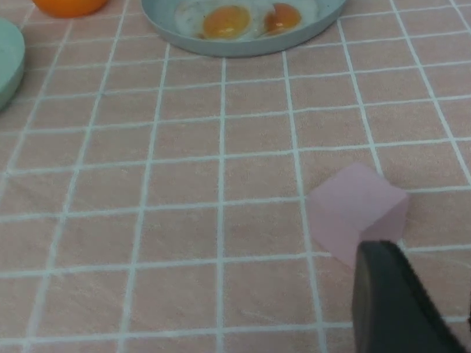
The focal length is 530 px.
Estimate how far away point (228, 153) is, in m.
0.345
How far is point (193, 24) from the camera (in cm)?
44.6
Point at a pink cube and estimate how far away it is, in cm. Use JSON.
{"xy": [356, 205], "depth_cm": 25.3}
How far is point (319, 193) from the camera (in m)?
0.262
